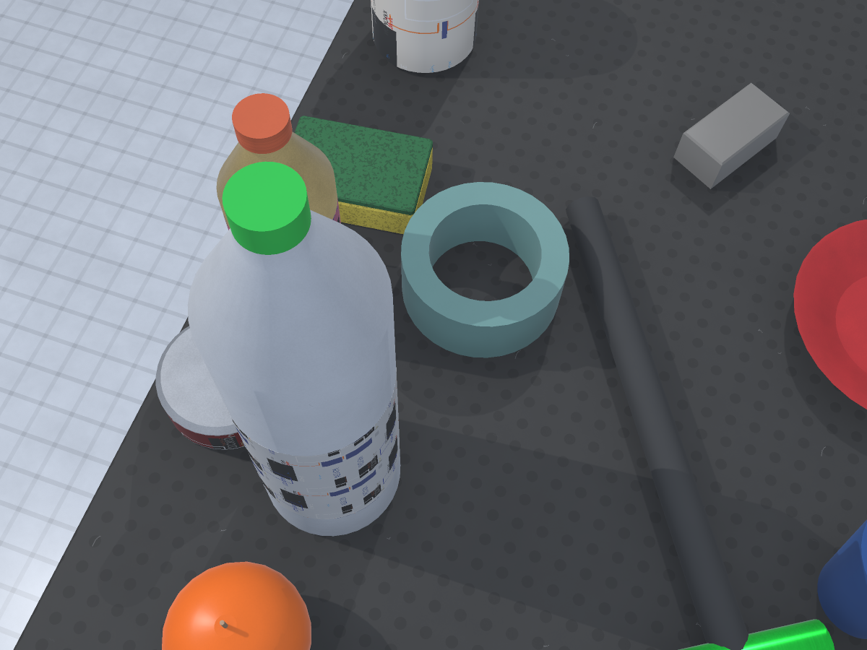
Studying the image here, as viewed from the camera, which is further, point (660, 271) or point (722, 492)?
point (660, 271)

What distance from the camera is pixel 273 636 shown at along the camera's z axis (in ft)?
1.639

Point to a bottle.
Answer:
(302, 352)

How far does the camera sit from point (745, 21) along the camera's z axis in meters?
0.797

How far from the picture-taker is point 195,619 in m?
0.499

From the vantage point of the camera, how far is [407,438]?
2.047ft

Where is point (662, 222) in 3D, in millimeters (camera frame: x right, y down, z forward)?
(171, -77, 704)

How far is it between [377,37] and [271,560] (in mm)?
416

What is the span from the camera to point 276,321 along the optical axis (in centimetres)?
36.5

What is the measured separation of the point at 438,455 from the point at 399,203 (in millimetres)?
181

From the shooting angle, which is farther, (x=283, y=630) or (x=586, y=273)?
(x=586, y=273)

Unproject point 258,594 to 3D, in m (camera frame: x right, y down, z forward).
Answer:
(-0.094, 0.146, 0.508)

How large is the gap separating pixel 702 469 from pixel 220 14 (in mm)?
1448

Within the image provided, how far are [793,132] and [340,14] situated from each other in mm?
1201

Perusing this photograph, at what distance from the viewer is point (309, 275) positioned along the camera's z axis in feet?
1.177

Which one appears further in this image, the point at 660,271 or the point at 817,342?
the point at 660,271

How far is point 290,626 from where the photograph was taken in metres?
0.508

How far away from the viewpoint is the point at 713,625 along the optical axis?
0.552 m
